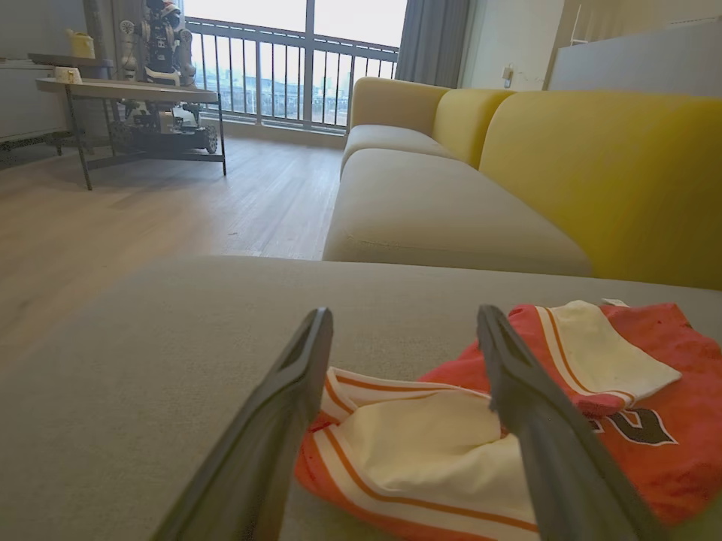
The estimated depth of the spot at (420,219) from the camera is 785 mm.
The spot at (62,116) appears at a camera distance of 2277 mm.
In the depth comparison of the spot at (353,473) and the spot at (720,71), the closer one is the spot at (353,473).
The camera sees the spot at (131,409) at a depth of 273 mm.
